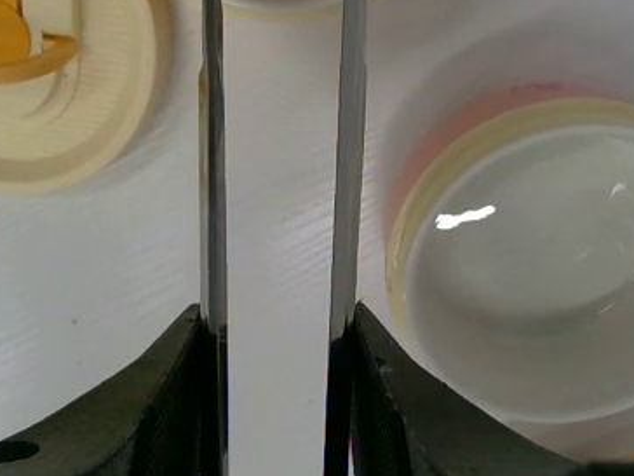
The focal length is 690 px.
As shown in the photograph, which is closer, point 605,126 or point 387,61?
point 605,126

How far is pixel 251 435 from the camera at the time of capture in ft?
1.042

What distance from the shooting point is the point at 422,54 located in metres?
0.246

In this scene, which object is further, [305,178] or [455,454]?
[305,178]

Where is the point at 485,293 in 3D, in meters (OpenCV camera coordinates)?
(0.066, 0.022, 0.273)

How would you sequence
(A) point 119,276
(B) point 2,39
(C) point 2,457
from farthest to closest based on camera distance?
(A) point 119,276 → (B) point 2,39 → (C) point 2,457

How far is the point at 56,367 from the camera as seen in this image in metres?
0.304

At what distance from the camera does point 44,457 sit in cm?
7.0

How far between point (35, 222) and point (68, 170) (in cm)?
4.0

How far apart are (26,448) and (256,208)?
0.201 m

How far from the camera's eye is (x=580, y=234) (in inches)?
10.35

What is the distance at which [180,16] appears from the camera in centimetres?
23.8

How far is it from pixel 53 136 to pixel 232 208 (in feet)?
0.239

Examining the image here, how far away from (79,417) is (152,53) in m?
0.171

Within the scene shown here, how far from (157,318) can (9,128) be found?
99 millimetres

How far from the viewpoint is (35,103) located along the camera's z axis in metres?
0.238

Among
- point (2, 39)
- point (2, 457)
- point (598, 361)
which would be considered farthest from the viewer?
point (598, 361)

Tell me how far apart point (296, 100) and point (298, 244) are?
0.059 metres

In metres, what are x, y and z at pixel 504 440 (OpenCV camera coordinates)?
(0.022, 0.023, 0.081)

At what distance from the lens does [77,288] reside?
0.288 metres

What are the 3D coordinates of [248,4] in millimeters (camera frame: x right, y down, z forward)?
(-20, -68, 196)

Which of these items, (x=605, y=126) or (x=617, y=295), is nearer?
(x=605, y=126)

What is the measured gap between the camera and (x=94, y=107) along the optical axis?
244mm
